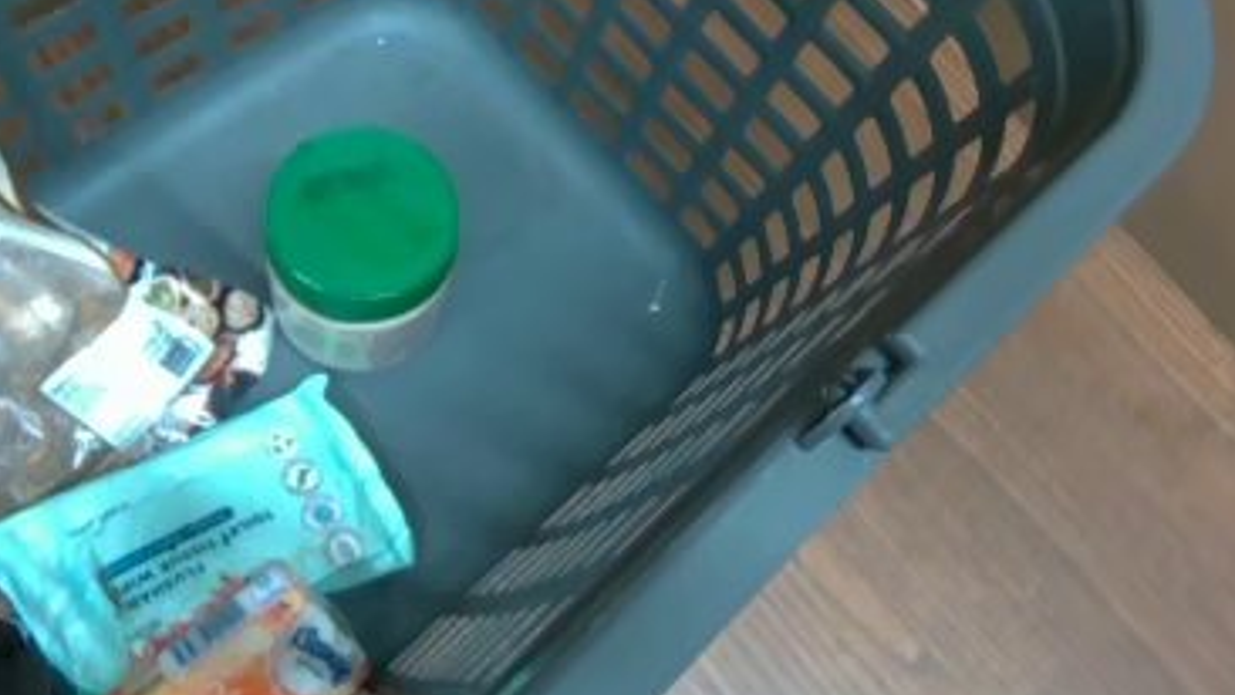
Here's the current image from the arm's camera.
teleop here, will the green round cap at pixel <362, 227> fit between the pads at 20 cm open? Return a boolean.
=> true
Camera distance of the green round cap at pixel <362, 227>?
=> 0.376 m
